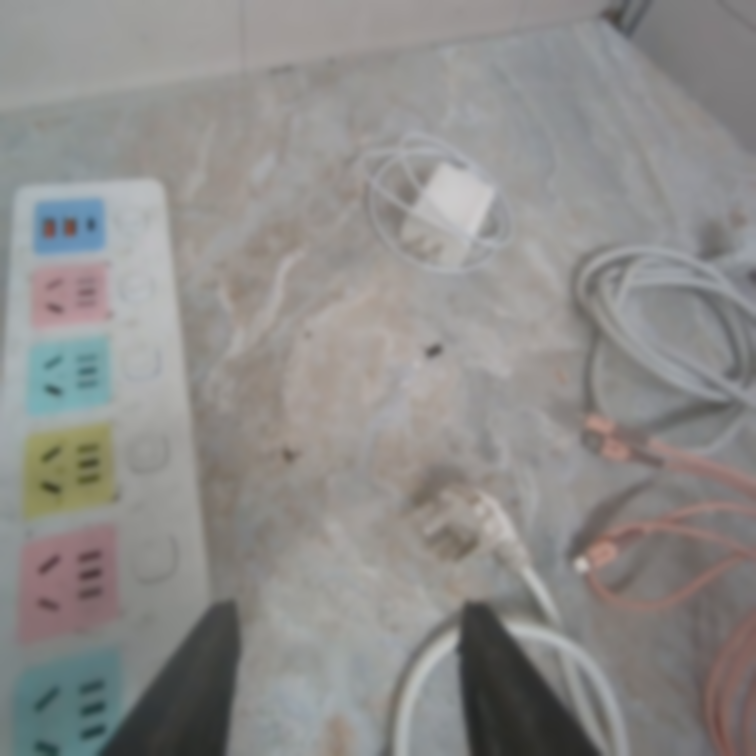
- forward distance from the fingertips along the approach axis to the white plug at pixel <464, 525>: 4.5 in
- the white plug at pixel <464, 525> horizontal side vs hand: Right
